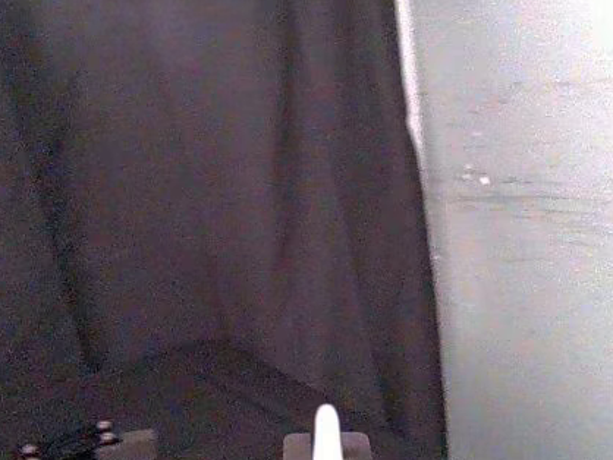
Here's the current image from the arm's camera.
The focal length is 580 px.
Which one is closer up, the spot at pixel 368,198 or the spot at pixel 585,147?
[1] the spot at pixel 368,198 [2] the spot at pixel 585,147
[2]
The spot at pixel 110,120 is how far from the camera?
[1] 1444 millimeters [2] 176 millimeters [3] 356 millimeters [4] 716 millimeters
[4]
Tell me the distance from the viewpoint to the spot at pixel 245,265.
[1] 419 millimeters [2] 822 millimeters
[2]
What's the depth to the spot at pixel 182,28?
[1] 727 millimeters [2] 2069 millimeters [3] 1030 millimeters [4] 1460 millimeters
[1]
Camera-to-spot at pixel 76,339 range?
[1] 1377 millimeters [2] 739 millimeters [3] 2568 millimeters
[2]
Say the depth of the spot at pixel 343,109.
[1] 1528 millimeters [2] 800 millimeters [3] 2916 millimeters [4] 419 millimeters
[2]
